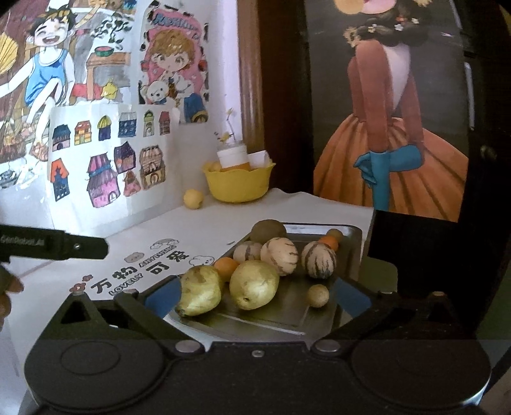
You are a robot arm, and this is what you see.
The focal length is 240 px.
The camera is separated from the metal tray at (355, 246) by 34.8 centimetres.
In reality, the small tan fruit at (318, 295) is 2.5 centimetres wide.
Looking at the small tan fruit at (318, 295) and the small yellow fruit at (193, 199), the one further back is the small yellow fruit.
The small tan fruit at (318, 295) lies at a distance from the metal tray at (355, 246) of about 14.3 centimetres.
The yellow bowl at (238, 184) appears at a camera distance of 59.6 centimetres.
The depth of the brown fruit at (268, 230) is 38.0 centimetres.
